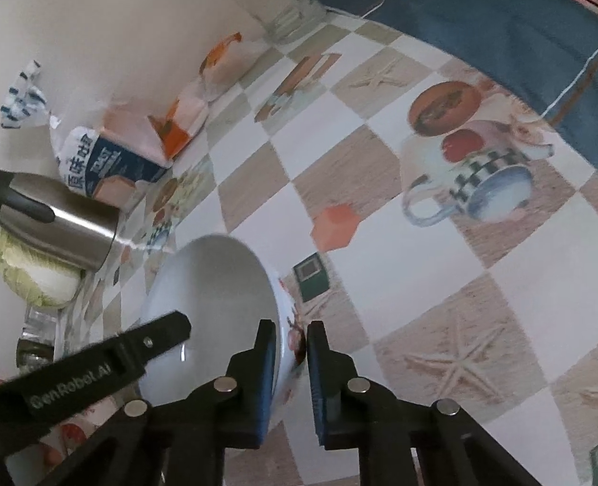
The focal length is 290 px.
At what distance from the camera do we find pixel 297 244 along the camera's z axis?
18.4cm

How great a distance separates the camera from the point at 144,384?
144 millimetres

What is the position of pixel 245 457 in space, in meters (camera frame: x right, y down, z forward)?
(-0.033, 0.137, 0.147)

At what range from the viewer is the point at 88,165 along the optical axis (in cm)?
29.8

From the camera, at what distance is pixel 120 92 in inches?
13.61

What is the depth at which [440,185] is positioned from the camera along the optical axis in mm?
141

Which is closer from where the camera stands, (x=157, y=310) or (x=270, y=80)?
(x=157, y=310)

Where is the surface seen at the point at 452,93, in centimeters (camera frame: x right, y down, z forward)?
(10.0, -9.7, 15.2)

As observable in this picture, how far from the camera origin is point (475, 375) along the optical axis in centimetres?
10.1

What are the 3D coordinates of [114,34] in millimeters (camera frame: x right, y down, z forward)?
(-258, -302, 273)

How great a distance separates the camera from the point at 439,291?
0.409ft

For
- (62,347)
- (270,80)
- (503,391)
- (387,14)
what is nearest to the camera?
(503,391)

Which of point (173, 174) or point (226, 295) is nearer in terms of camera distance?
point (226, 295)

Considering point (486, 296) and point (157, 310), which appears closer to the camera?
point (486, 296)

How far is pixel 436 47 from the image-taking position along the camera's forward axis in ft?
0.557

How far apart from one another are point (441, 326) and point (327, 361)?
6.2cm

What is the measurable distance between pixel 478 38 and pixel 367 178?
0.154m

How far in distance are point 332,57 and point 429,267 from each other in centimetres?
21.9

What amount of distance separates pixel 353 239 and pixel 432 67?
0.467ft

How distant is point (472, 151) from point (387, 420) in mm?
141

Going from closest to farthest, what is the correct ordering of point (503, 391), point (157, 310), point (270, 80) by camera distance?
point (503, 391), point (157, 310), point (270, 80)

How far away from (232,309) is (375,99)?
0.172m

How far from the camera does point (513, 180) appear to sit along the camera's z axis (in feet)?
0.385
